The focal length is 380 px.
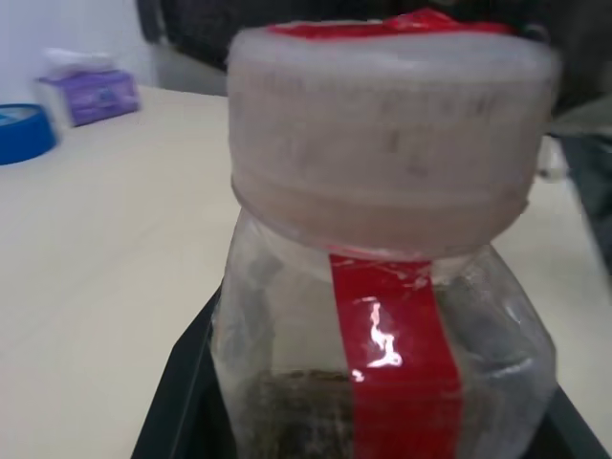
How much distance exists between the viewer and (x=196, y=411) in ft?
0.190

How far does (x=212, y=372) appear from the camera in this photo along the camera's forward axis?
6.4 centimetres

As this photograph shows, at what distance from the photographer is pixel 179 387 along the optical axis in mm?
61

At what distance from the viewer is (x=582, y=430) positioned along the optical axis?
0.205 ft

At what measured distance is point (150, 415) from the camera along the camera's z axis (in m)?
0.058

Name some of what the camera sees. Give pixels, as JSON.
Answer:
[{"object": "little dark red-brown drink", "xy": [297, 406]}]

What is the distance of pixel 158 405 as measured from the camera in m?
0.059

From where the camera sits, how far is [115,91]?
25.86 inches
